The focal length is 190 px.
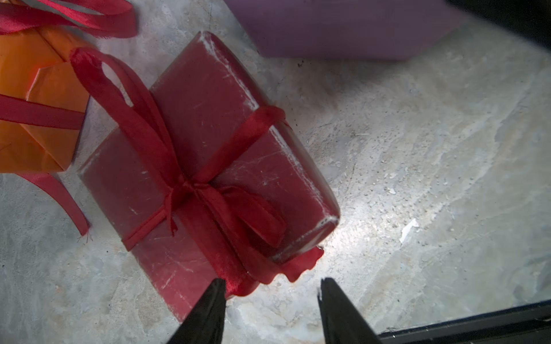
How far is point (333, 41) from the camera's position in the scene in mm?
135

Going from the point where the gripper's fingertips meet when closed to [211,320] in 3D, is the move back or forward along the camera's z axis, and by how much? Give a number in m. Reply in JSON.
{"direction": "back", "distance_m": 0.023}

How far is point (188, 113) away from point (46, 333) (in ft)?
1.340

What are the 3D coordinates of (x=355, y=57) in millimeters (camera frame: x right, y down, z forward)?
(69, -91, 158)

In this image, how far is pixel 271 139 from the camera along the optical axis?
0.362 feet

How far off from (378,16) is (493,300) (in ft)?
0.754

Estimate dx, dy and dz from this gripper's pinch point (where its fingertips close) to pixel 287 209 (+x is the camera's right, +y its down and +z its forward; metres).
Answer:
(0.009, -0.032, 0.017)

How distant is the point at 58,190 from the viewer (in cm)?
24.0

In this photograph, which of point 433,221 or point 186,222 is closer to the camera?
point 186,222

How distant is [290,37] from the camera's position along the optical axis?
13.8 centimetres

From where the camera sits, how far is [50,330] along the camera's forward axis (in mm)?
278

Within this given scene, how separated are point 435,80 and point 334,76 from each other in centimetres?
7.9

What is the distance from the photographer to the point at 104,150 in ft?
0.435

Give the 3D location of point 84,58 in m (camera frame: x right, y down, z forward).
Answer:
(-0.103, -0.060, 0.106)

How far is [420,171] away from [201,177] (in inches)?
6.93

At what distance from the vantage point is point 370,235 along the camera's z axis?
177 millimetres

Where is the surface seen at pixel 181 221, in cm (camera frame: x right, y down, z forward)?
(-5.8, 2.8, 12.6)

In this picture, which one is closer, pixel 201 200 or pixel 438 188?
pixel 201 200

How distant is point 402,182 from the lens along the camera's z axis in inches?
6.60

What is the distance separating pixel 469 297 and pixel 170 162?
0.262 meters

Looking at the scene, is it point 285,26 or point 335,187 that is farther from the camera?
point 335,187

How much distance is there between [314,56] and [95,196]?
199 millimetres

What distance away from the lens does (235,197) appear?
0.115 meters

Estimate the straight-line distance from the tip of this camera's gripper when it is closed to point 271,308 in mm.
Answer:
134

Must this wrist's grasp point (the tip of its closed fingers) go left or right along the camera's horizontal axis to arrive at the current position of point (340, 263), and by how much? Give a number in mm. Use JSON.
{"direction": "right", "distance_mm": 66}
